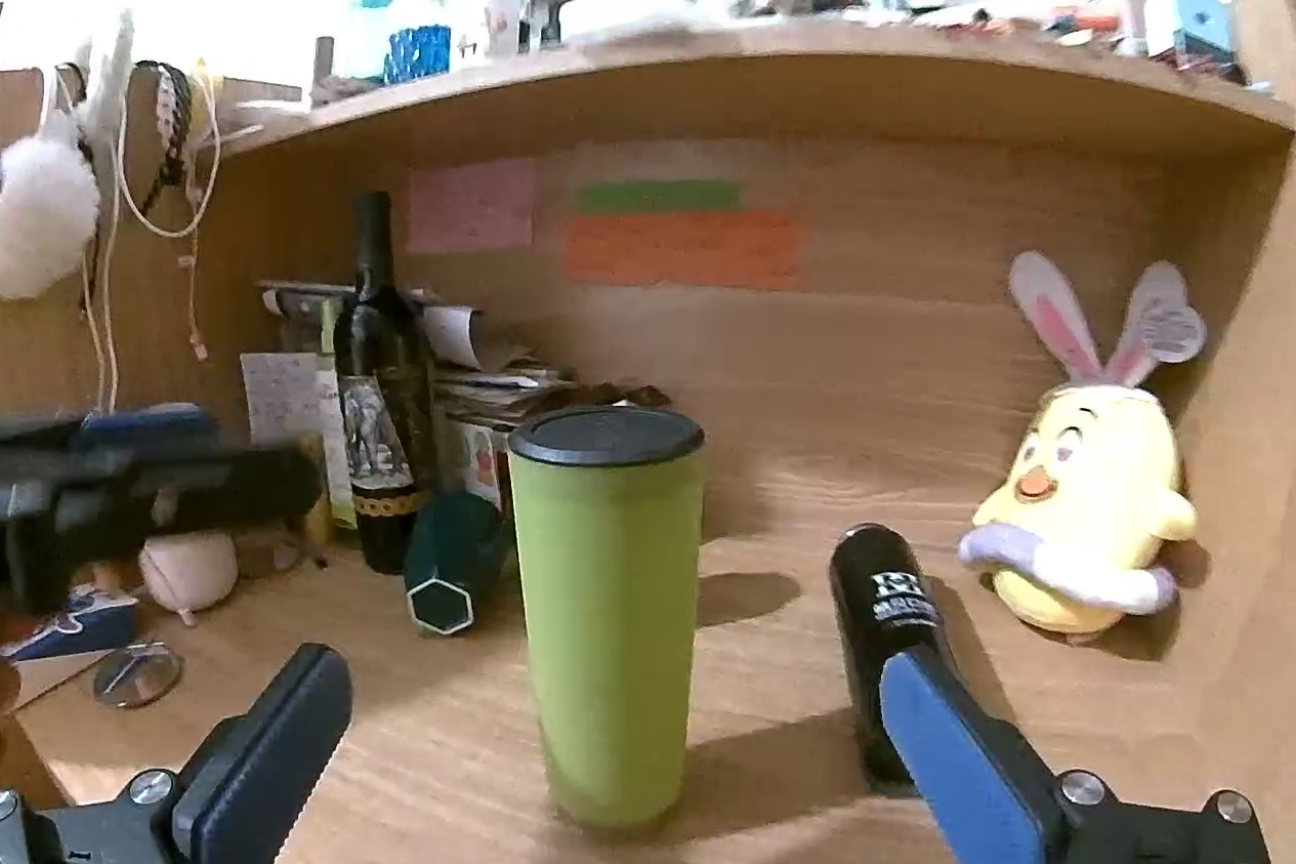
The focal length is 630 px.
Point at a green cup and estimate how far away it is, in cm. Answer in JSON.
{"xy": [604, 482], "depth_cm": 18.3}
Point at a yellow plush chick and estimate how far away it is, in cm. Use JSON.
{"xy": [1088, 486], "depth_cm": 31.2}
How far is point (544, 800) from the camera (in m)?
0.270
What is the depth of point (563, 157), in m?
0.515
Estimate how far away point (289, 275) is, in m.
0.539
